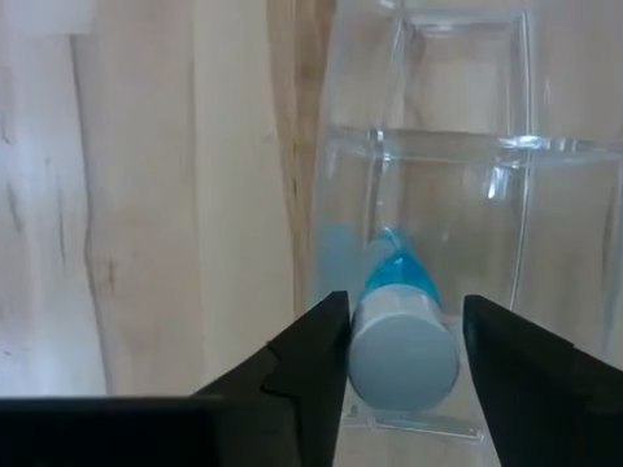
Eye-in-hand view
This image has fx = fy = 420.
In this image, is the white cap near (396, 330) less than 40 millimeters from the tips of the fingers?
yes
